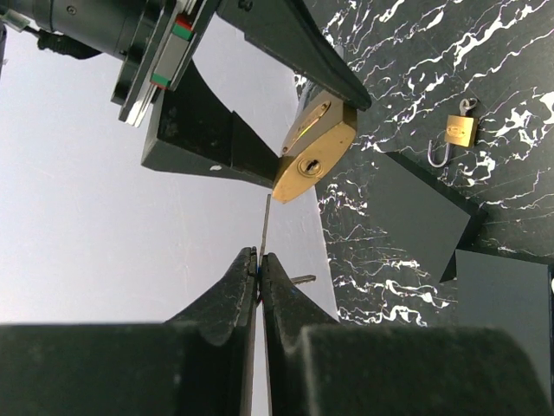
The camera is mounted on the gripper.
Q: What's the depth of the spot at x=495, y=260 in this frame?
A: Around 383 mm.
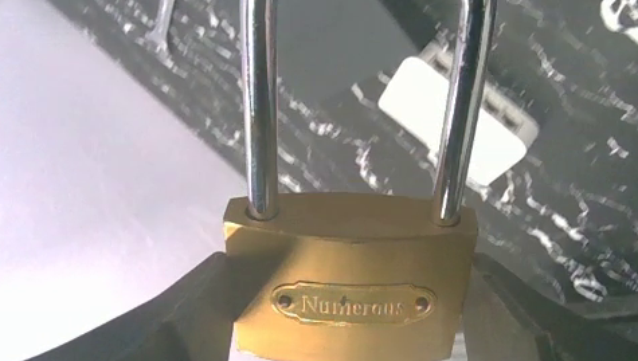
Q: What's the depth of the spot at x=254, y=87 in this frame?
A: Around 117 mm.
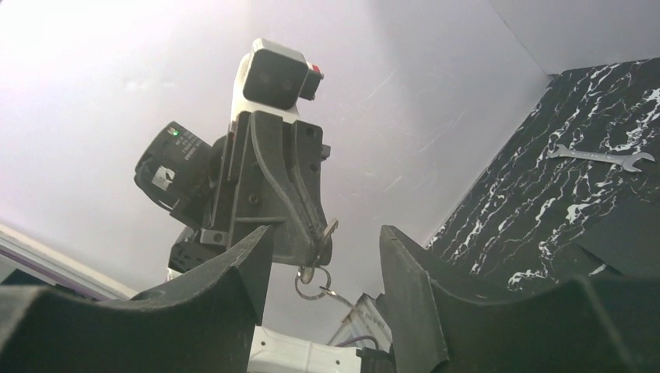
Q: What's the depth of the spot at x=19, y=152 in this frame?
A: Around 630 mm.
